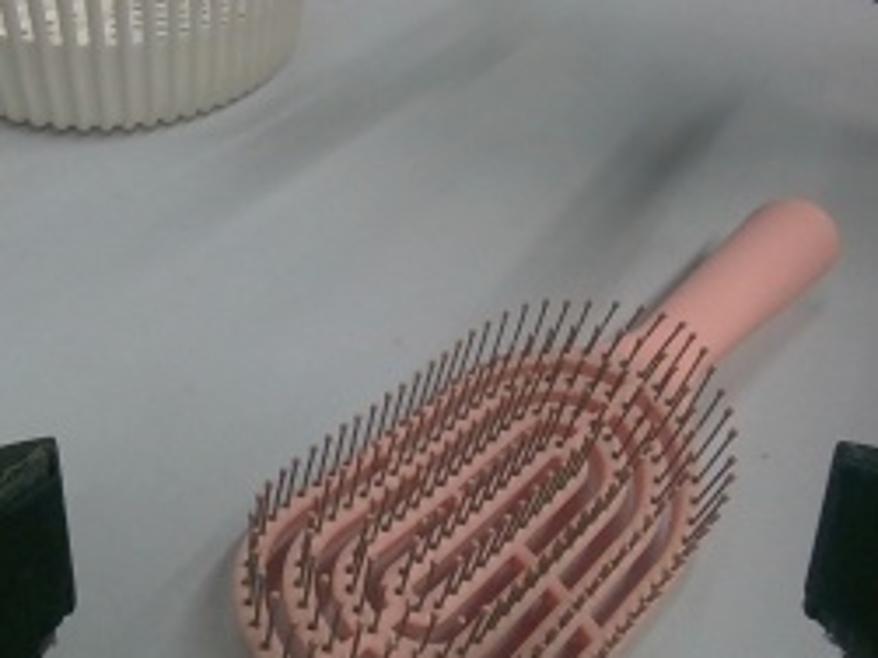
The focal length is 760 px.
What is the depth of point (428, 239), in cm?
24.7
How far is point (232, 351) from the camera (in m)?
0.202
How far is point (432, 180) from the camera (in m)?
0.270
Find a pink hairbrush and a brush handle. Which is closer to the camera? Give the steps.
Pink hairbrush: pixel (477, 533), depth ≈ 16.6 cm
Brush handle: pixel (774, 253), depth ≈ 22.7 cm
Compare the depths: 16.6 < 22.7
Answer: pink hairbrush
